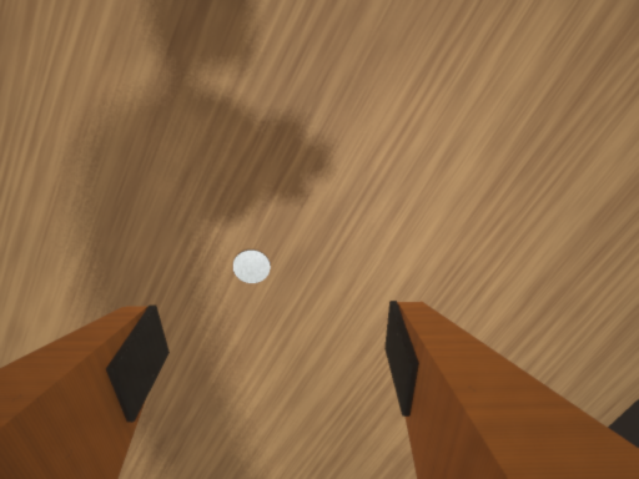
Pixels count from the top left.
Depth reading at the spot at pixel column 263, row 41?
0.179 metres
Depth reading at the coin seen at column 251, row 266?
0.225 metres
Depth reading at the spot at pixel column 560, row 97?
0.204 metres
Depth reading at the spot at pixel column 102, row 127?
0.188 metres
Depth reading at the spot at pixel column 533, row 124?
0.209 metres
